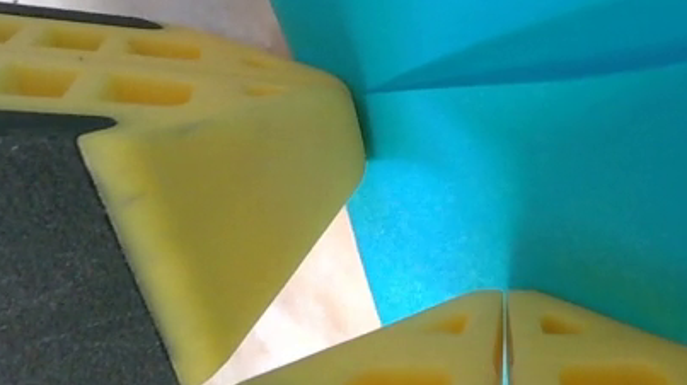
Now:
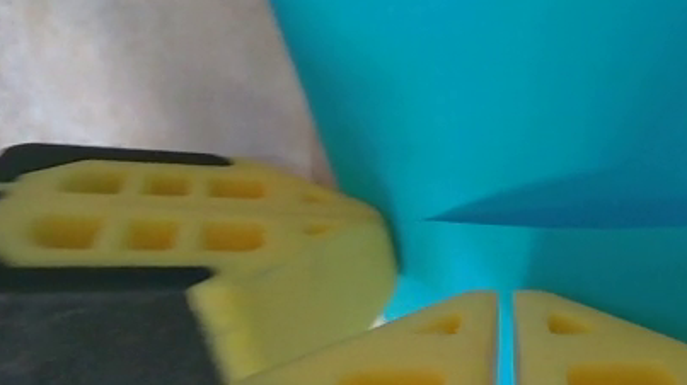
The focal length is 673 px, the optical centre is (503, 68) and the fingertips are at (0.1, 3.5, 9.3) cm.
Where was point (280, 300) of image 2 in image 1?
[211, 161]
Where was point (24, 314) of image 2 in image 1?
out of view
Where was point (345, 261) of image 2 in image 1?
[294, 127]
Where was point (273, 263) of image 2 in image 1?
[196, 120]
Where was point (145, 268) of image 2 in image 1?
[21, 113]
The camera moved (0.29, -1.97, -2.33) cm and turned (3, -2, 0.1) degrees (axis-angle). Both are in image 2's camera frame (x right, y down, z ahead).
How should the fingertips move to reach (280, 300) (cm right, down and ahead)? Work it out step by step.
In image 1: (211, 161)
Lens distortion: small
With the camera's turn undone = (211, 161) rotated by (-3, 2, -0.1) degrees = (236, 196)
Shift in y = 196 − 300 = -104 px
Pixels from centre = 196 − 68 = 128 px
Depth = (focal length × move down − pixels from centre × move ahead) ÷ shift = (673 × (-1.97) − 128 × (-2.33)) ÷ (-104) = (-1325.81 − (-298.24)) ÷ (-104) = -1027.57 ÷ (-104) = 9.9 cm
Right of the camera = (x − centre x) × depth ÷ focal length = (280 − 503) × 9.9 ÷ 673 = -3.3 cm
Down from the camera = (y − centre y) × depth ÷ focal length = (300 − 68) × 9.9 ÷ 673 = 3.4 cm
Offset = (right, down, depth) − fingertips = (-3.3, 3.4, 9.9) − (0.1, 3.5, 9.3) = (-3.4, -0.1, 0.6) cm
Between the fingers? maybe
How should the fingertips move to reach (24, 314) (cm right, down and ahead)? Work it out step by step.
In image 1: out of view, so can't triangulate
Estimated depth ≈ 8.1 cm
Right of the camera = (x − centre x) × depth ÷ focal length = (24 − 503) × 8.1 ÷ 673 = -5.8 cm
Down from the camera = (y − centre y) × depth ÷ focal length = (314 − 68) × 8.1 ÷ 673 = 3.0 cm
Offset = (right, down, depth) − fingertips = (-5.8, 3.0, 8.1) − (0.1, 3.5, 9.3) = (-5.9, -0.5, -1.2) cm
Between the fingers? no
